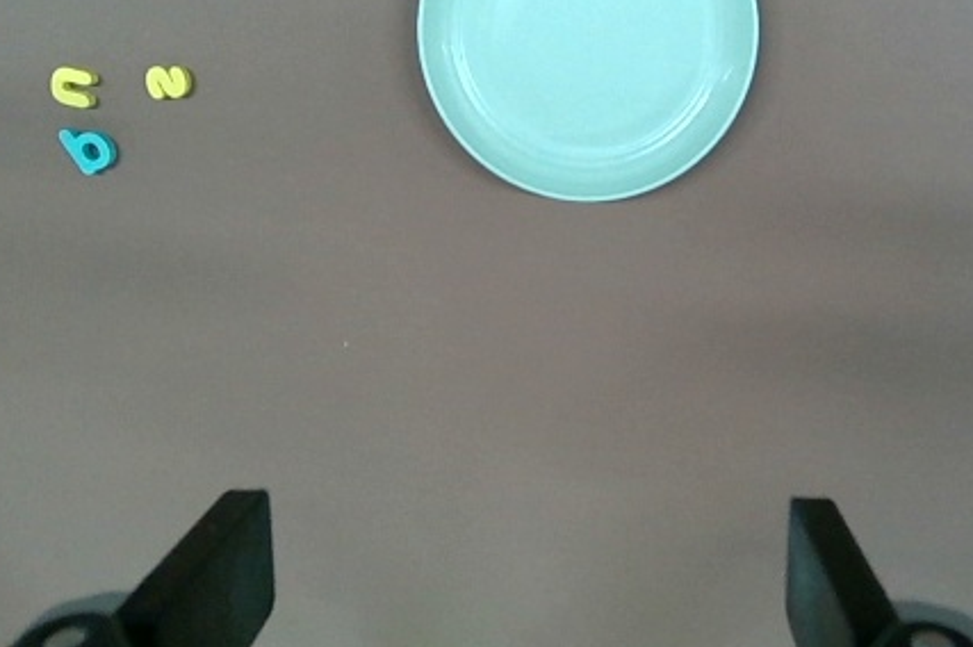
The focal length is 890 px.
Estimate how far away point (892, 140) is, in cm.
55.3
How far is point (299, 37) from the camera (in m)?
0.542
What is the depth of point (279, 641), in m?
0.651
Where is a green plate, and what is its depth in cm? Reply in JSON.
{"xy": [591, 30], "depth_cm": 53.5}
